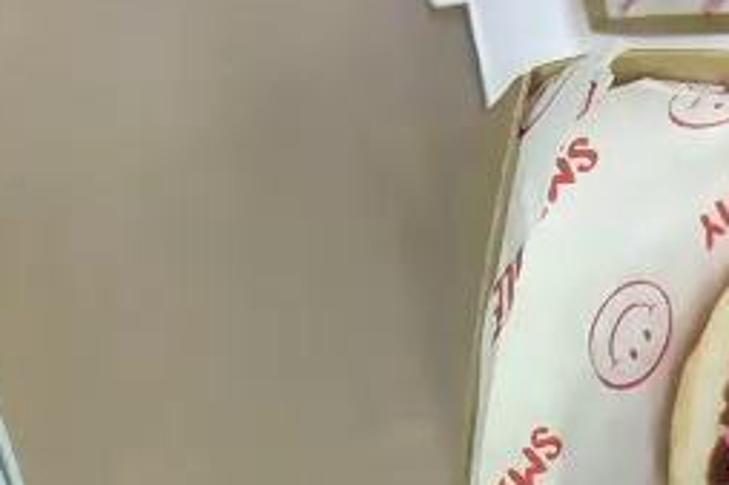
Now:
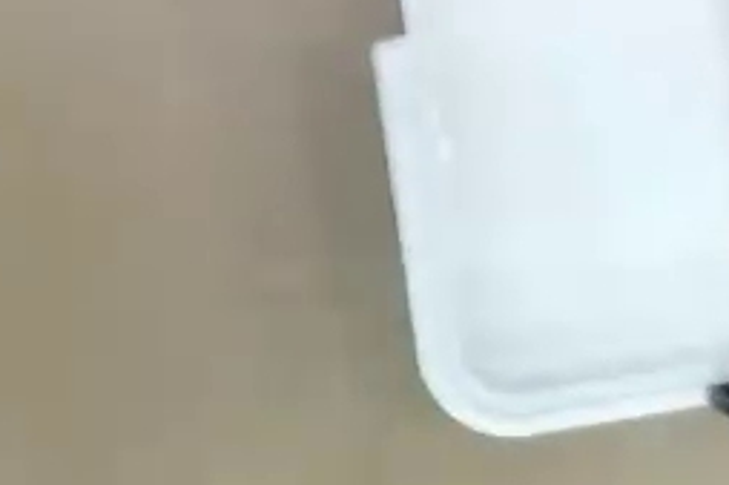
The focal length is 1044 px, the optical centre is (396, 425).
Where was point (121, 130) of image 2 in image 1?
[241, 312]
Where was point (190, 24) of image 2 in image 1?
[302, 210]
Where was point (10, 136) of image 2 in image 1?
[131, 321]
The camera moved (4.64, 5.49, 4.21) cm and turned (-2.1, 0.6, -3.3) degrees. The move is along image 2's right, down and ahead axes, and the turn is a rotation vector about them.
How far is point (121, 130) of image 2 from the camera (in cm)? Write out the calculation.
In image 1: (241, 312)
Lens distortion: too large to triangulate
Depth ≈ 43.4 cm
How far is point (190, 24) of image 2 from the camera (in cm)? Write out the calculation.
In image 1: (302, 210)
Lens distortion: too large to triangulate
Depth ≈ 41.9 cm
